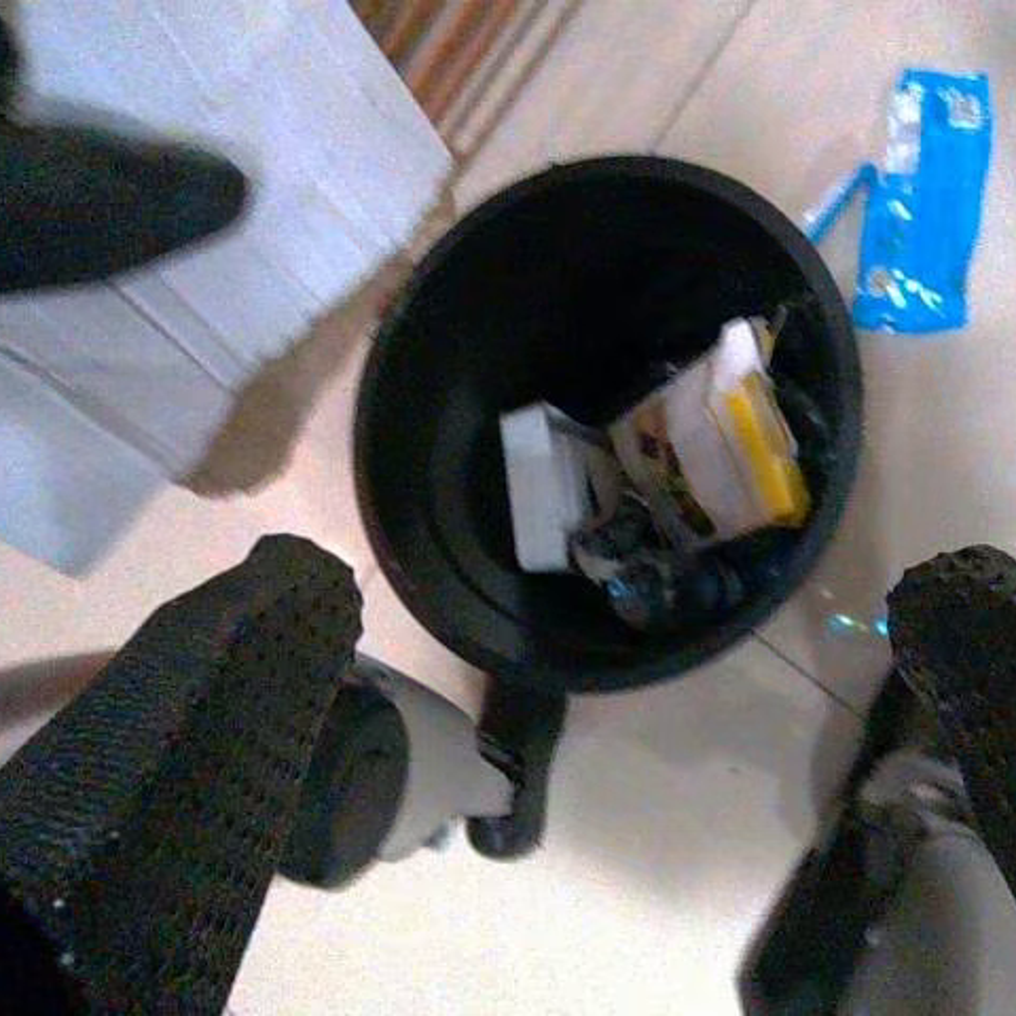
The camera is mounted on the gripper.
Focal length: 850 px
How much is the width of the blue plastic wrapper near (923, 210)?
0.071 meters
